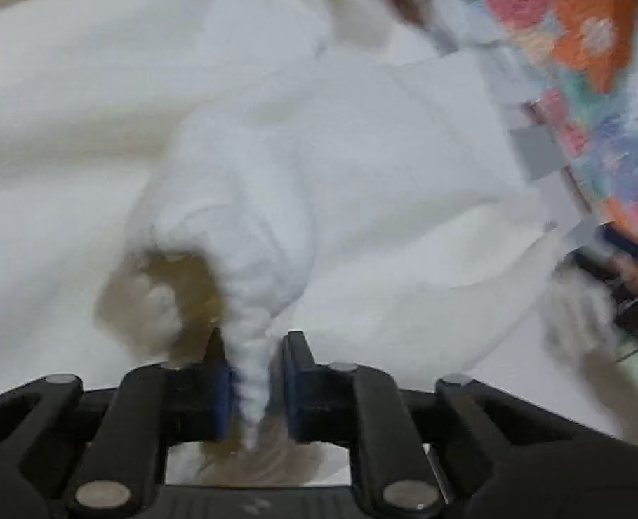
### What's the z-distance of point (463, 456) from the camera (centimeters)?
8.0 cm from the camera.

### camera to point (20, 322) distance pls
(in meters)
0.135 m or so.

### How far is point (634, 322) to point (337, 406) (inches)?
It comes to 12.2 in.

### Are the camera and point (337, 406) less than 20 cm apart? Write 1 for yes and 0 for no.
1

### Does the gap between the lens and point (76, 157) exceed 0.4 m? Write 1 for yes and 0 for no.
0

